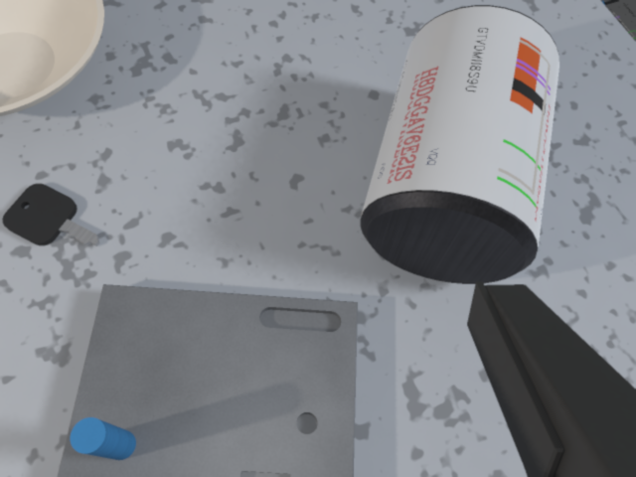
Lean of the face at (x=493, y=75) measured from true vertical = 90°
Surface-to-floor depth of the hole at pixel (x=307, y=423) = 0.2 inches
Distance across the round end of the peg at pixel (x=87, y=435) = 0.4 inches
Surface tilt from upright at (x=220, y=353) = 90°
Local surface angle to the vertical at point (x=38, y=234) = 90°
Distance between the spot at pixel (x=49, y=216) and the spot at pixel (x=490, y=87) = 8.3 inches
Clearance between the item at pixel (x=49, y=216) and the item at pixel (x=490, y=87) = 4.9 inches
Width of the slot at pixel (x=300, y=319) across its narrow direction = 0.4 inches
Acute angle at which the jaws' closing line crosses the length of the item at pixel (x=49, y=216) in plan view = 28°
